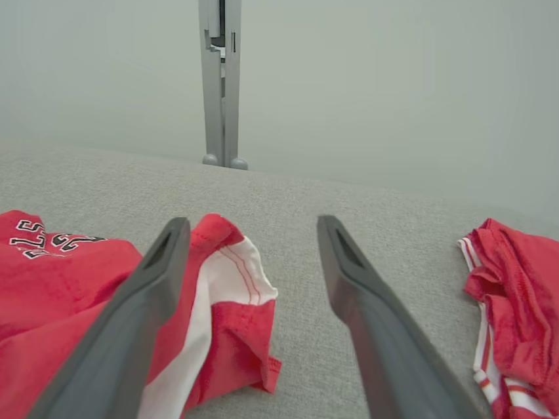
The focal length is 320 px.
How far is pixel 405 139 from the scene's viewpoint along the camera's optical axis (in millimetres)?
670

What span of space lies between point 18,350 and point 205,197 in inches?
9.60

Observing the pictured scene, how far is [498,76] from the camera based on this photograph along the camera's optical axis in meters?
0.585

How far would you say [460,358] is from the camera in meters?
0.236

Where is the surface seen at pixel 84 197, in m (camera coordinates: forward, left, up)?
(0.335, 0.215, 0.013)

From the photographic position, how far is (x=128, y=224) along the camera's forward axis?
305 millimetres

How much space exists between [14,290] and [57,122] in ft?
2.536

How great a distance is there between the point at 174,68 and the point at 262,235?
51.0 centimetres

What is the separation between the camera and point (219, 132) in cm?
72.0

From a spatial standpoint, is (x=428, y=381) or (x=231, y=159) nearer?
(x=428, y=381)

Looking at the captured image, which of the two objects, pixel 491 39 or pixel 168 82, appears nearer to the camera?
pixel 491 39

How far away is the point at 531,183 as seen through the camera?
686 millimetres

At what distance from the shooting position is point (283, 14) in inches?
22.47

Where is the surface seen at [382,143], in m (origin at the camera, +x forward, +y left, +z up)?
(0.681, -0.206, 0.133)

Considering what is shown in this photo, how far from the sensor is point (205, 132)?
723 millimetres

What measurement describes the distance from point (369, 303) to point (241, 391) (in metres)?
0.155

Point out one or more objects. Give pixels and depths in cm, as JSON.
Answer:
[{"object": "garment", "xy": [556, 320], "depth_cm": 22.4}]

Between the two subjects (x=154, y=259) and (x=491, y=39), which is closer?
(x=154, y=259)
